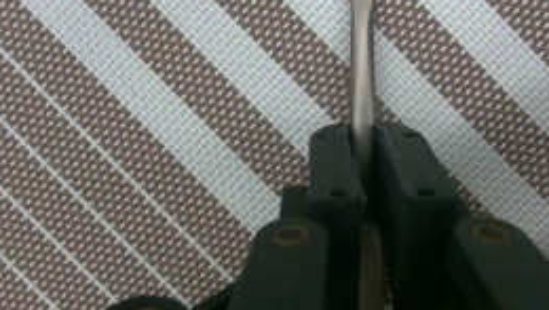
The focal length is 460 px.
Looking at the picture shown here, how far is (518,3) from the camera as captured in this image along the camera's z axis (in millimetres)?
104

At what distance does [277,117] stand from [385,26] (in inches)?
1.39

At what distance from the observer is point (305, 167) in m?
0.116

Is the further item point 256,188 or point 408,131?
point 256,188

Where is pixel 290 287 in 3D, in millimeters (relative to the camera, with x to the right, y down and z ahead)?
(2, 16, 55)

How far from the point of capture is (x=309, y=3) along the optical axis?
0.368 feet

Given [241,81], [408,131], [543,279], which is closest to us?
[543,279]

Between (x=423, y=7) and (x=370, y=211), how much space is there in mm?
52

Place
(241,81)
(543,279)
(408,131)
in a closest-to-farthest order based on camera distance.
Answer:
(543,279)
(408,131)
(241,81)

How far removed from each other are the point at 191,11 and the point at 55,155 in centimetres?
5.1

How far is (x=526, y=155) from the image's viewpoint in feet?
0.355

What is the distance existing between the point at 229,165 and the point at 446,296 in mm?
65

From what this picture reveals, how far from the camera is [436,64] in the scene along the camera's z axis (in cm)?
10.9

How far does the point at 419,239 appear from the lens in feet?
0.228

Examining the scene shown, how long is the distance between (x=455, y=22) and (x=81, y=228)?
109 mm

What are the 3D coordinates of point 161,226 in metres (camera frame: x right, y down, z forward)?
(-0.029, 0.018, 0.123)

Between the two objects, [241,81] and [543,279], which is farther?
[241,81]

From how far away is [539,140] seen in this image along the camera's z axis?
10.7 centimetres

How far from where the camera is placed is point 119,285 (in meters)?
0.127

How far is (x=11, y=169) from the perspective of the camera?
0.419 ft

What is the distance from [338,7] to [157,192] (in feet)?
0.217

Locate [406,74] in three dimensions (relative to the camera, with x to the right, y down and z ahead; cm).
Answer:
(3.3, -2.0, 11.0)
